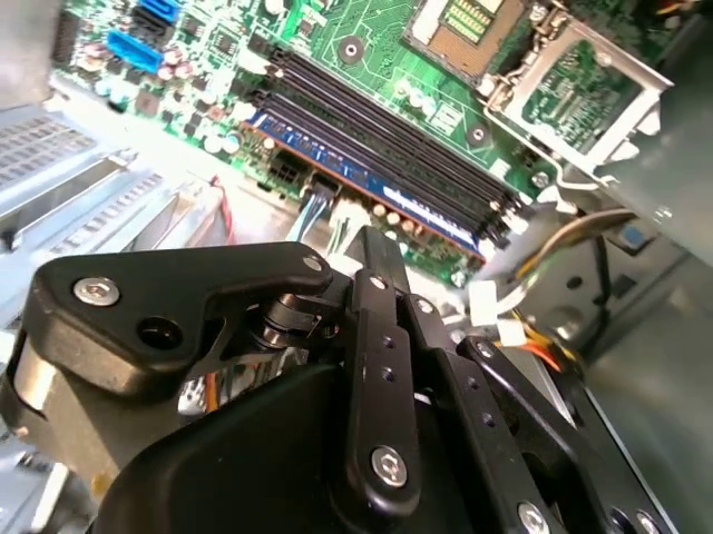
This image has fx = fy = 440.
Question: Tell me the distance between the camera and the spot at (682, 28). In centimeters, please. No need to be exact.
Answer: 20 centimetres

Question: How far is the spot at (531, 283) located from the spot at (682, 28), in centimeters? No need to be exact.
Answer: 14 centimetres

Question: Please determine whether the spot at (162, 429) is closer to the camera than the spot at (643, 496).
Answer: Yes

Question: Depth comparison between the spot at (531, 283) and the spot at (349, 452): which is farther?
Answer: The spot at (531, 283)

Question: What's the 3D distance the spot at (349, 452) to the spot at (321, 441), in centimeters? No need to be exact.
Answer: 1 centimetre

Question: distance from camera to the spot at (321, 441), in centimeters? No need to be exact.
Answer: 7 centimetres

